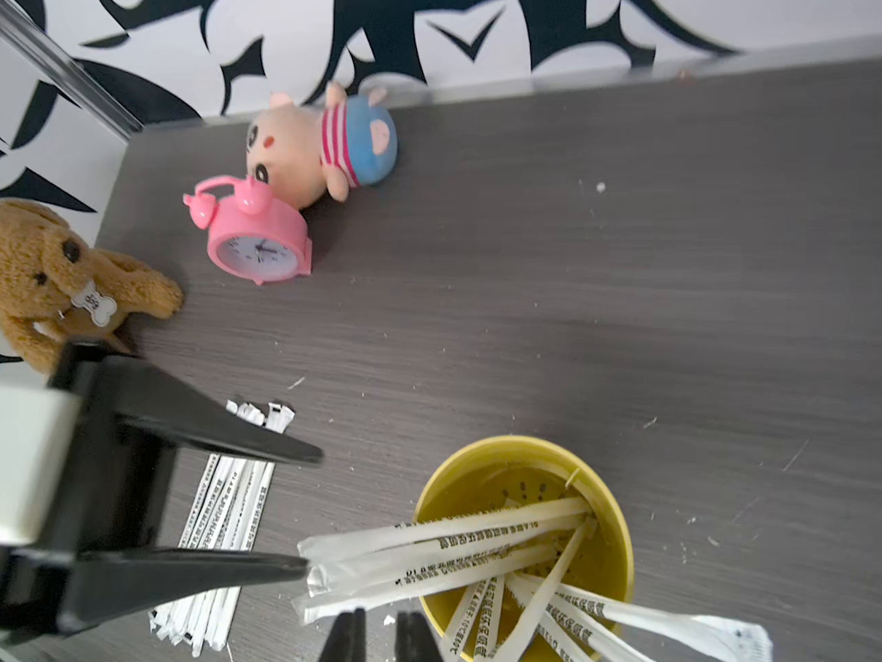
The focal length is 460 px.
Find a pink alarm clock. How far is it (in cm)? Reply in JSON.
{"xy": [259, 245], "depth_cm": 48.8}
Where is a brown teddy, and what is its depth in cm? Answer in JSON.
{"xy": [53, 288], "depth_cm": 48.1}
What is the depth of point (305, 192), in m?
0.498
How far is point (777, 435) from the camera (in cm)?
33.8
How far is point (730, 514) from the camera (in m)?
0.337
